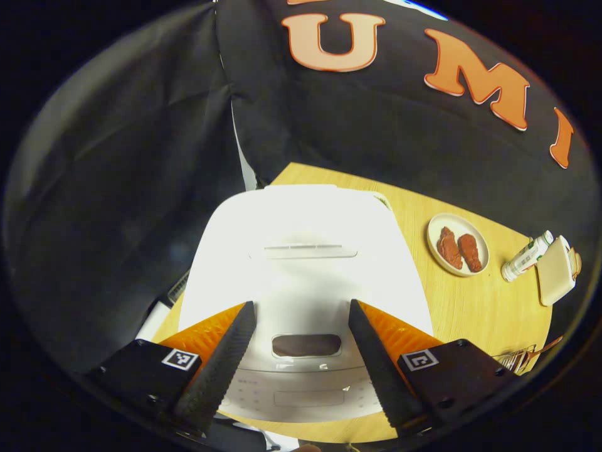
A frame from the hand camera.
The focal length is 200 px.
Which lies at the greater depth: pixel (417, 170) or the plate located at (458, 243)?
pixel (417, 170)
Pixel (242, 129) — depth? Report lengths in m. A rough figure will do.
about 0.75 m
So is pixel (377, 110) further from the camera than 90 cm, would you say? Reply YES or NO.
NO
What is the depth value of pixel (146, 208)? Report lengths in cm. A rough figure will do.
about 50 cm
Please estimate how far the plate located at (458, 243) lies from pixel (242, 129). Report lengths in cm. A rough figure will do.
about 91 cm
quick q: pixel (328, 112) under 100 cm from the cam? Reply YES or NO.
YES
